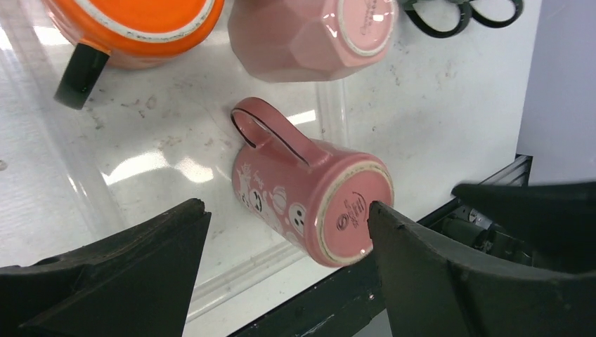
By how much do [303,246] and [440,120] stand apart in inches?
13.22

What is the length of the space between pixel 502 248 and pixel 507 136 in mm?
259

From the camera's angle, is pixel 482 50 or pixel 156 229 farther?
pixel 482 50

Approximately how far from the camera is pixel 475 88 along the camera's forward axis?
46.8cm

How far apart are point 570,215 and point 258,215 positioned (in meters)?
0.218

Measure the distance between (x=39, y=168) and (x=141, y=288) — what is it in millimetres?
175

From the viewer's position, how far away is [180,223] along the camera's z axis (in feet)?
0.382

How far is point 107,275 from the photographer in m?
0.073

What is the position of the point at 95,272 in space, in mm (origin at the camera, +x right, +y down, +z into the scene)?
(-46, 23, 69)

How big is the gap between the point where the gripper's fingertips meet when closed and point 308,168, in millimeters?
58

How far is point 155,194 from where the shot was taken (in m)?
0.249

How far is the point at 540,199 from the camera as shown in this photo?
0.196 m

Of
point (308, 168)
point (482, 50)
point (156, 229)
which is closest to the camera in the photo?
point (156, 229)

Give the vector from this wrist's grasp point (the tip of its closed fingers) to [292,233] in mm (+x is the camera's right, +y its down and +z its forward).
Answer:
(2, 26, 63)

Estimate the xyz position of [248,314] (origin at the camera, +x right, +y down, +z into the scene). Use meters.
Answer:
(-0.054, 0.160, 0.340)

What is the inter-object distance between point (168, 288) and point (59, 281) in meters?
0.051

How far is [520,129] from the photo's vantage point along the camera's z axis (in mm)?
643

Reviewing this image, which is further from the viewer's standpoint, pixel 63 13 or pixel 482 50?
pixel 482 50

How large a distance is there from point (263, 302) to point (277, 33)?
0.933ft

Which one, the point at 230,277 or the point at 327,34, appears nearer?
the point at 327,34

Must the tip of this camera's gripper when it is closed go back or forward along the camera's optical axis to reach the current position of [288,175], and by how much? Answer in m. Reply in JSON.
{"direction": "forward", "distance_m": 0.063}

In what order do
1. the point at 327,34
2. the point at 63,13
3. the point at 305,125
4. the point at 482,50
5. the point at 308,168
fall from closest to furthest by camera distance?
the point at 63,13, the point at 327,34, the point at 308,168, the point at 305,125, the point at 482,50

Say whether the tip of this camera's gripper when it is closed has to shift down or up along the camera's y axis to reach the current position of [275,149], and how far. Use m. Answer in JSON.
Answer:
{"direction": "up", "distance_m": 0.034}

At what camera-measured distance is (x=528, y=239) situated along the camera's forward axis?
0.218 metres

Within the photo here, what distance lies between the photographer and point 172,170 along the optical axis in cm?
25.2

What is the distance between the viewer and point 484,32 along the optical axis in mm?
442

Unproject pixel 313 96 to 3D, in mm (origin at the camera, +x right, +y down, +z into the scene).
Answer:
(17, -77, 307)
